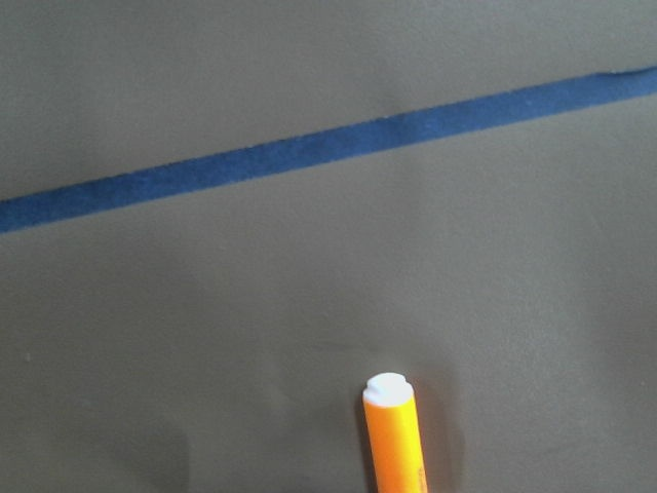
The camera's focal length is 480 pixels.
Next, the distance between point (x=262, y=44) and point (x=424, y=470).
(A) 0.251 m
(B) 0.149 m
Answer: B
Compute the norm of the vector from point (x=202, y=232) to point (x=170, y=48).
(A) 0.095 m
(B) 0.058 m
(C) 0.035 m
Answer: B
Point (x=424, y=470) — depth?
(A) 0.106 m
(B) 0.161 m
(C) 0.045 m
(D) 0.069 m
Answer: B
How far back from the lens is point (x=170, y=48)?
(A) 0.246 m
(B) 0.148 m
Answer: B
